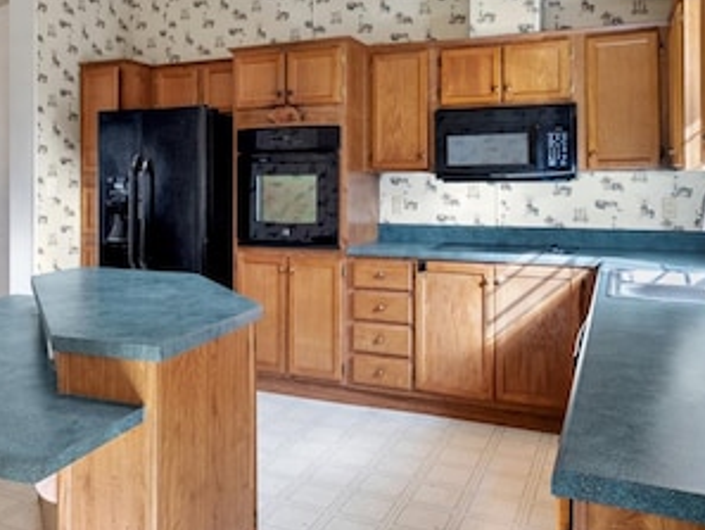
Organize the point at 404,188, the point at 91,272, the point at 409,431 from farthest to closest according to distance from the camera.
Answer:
the point at 404,188
the point at 409,431
the point at 91,272

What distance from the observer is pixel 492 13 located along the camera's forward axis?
4109 mm

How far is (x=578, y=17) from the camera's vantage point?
4.18 meters

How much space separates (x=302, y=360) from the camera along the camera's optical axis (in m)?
4.17

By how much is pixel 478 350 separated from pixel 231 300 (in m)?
2.05

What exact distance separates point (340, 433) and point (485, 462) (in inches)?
28.0

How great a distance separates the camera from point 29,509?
8.85ft

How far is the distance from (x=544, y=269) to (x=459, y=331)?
55 centimetres

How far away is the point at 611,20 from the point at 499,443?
245cm

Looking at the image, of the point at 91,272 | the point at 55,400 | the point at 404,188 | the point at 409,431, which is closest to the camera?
the point at 55,400

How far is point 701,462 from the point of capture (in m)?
1.17

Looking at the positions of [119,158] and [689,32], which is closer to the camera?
[689,32]

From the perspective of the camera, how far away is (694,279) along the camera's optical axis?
314 centimetres

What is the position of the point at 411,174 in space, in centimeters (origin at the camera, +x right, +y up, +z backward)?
(36, 60, -452)

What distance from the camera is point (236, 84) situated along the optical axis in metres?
4.17

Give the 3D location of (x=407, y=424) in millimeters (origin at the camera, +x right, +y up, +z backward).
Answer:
(255, -818, -3888)

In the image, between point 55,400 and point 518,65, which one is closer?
point 55,400

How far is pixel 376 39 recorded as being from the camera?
4.50 metres

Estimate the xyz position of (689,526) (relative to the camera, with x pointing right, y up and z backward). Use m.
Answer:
(0.45, -0.35, -1.09)

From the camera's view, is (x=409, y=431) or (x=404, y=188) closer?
(x=409, y=431)

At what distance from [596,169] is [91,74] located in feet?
10.4

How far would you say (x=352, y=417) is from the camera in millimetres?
3958

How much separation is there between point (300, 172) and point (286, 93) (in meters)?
0.49
